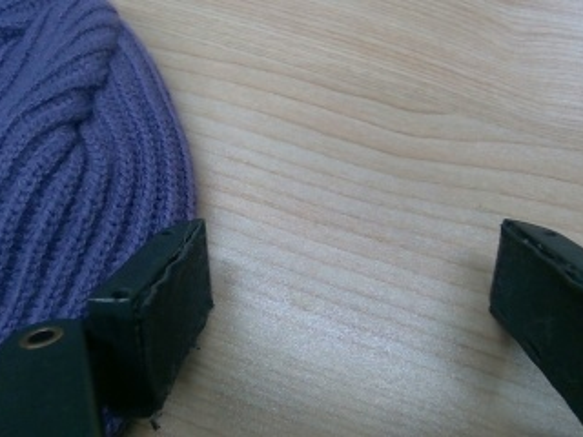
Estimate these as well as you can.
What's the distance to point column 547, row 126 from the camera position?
0.122 meters
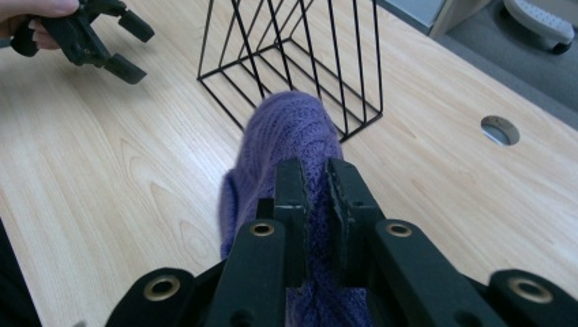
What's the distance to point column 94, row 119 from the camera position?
0.351 meters
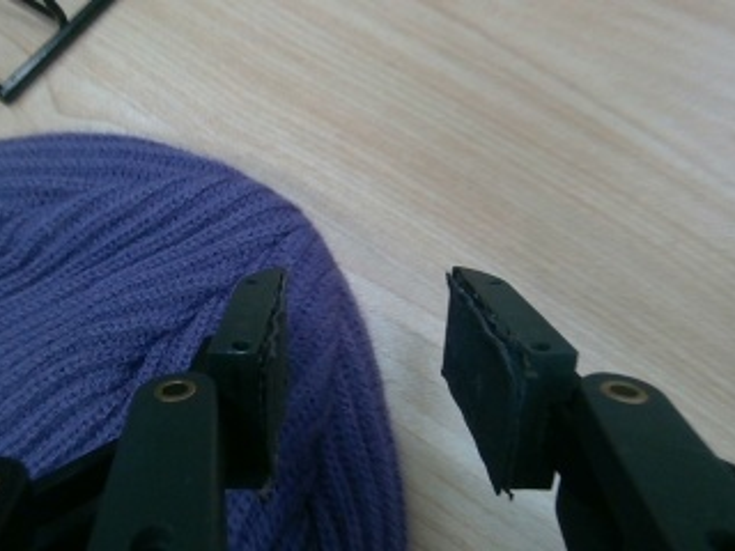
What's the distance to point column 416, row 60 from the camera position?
0.168 meters
